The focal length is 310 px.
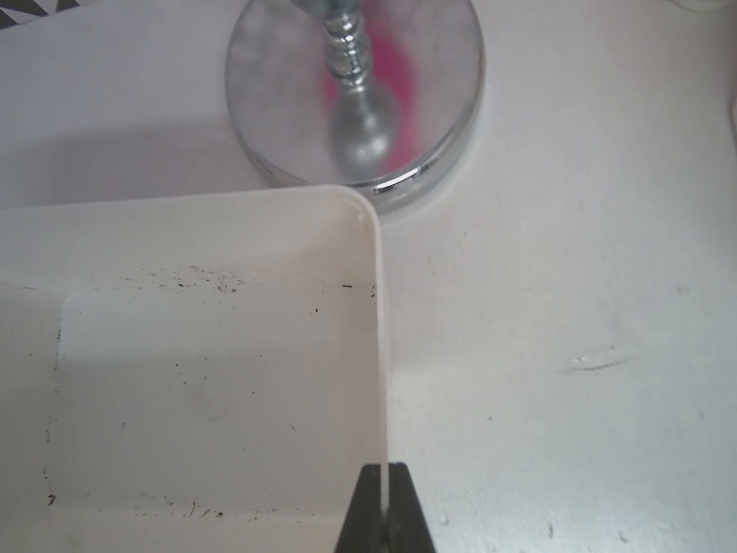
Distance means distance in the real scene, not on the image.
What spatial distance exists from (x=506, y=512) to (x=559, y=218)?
0.502ft

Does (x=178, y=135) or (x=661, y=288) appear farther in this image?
(x=178, y=135)

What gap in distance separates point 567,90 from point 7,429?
371 millimetres

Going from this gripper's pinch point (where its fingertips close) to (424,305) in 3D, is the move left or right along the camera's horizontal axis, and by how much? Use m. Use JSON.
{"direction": "right", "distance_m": 0.032}

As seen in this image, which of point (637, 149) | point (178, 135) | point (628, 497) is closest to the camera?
point (628, 497)

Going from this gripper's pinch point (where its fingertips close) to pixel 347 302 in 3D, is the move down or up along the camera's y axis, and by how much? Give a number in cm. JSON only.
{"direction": "up", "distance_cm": 4.2}

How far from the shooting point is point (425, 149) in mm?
169

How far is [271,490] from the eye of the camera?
16.3 cm

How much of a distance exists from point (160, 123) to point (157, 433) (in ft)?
0.623

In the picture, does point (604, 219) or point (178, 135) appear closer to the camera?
point (604, 219)

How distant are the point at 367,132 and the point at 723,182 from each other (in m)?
0.194

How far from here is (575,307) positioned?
0.552ft

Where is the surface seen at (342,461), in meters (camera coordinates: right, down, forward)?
(-0.014, 0.094, 0.161)

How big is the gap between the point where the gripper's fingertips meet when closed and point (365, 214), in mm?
81

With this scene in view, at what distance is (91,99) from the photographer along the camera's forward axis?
0.229m

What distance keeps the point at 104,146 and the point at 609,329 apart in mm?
336

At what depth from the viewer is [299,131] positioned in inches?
6.99

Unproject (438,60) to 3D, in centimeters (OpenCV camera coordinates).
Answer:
(3.8, -10.9, 17.4)

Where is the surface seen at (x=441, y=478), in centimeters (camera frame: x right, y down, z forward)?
(3.9, 10.2, 16.0)

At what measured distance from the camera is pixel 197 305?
0.614 ft

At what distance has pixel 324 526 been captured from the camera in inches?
6.14

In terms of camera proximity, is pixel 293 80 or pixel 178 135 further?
pixel 178 135

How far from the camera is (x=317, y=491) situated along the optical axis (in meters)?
0.160

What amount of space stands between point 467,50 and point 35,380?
30.7cm

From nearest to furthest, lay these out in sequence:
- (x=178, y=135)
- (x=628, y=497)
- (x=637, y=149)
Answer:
(x=628, y=497) → (x=637, y=149) → (x=178, y=135)

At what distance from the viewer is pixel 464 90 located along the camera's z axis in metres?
0.171

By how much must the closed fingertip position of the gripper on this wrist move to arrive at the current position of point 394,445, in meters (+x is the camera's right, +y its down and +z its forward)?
(0.014, 0.031, 0.073)
